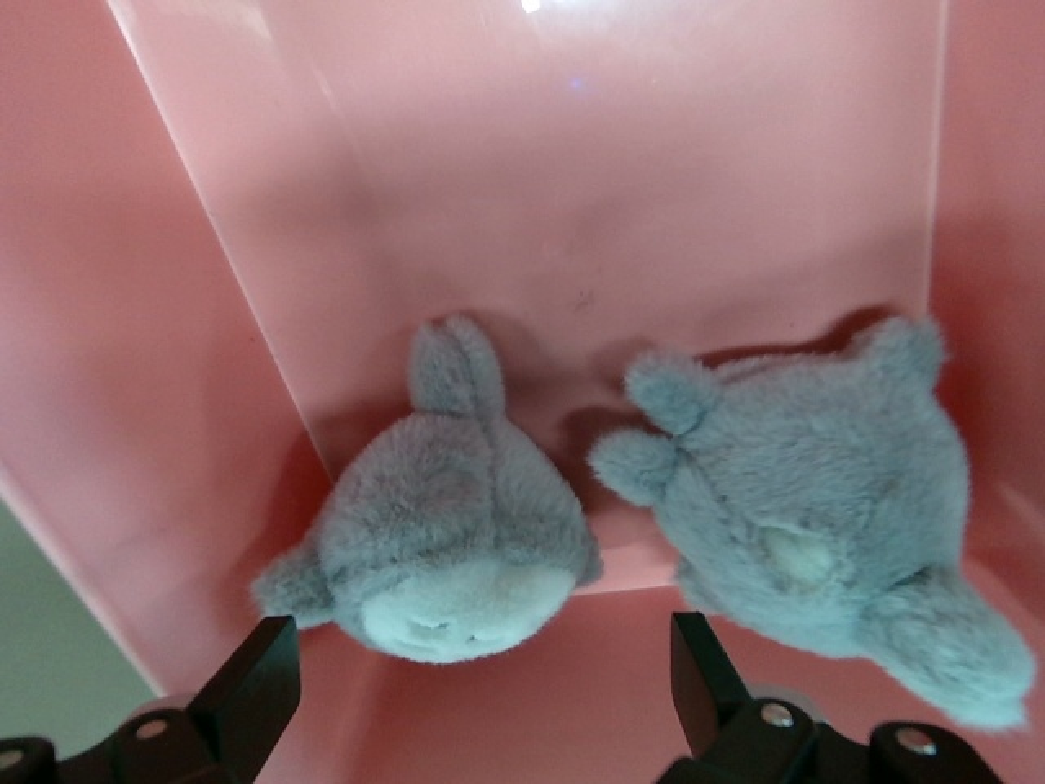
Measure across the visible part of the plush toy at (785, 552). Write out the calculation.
Physical span ~ 8.9 cm
Endpoints: (680, 583), (967, 500)
Apparent span = sqrt((967 - 680)**2 + (583 - 500)**2) = 299 px
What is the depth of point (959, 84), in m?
0.156
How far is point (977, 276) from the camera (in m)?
0.164
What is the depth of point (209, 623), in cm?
19.0
